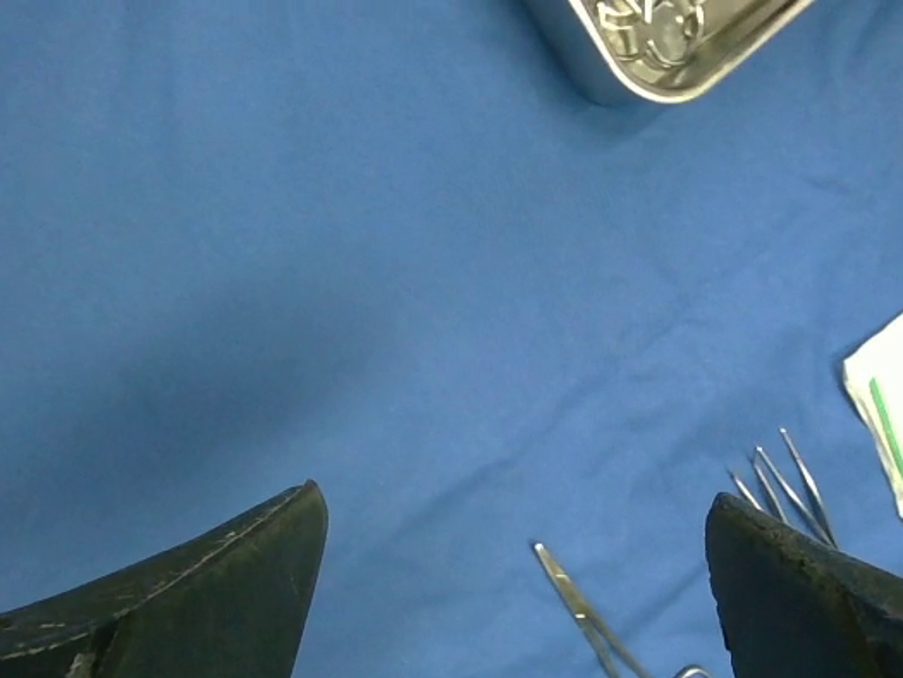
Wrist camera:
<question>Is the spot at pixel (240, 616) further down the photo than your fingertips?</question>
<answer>Yes.</answer>
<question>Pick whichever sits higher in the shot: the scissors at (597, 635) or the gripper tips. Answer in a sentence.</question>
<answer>In the shot, the gripper tips appear higher than the scissors at (597, 635).</answer>
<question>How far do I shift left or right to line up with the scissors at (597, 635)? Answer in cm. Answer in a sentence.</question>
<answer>The side-to-side move that centers the gripper on the scissors at (597, 635) is 3.9 centimeters right.</answer>
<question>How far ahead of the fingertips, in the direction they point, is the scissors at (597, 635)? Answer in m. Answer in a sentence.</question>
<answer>Only counting the approach direction, the scissors at (597, 635) is forward of the fingertip plane by 0.046 meters.</answer>
